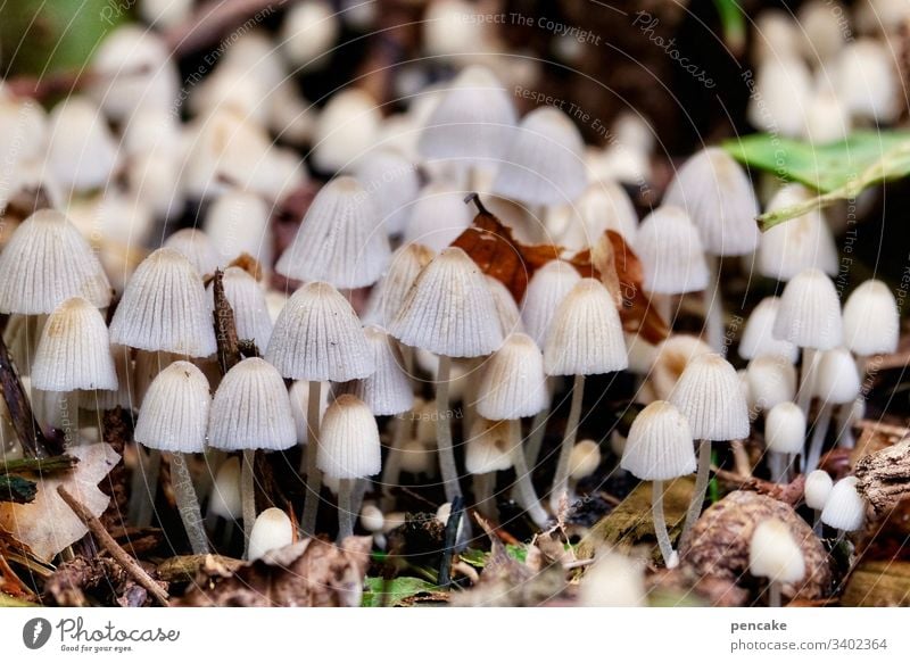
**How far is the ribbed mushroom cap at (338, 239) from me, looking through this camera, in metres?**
0.174

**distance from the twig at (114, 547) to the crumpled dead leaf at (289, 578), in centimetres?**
1.8

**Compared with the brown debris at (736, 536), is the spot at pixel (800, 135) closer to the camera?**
no

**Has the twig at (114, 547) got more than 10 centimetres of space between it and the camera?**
yes

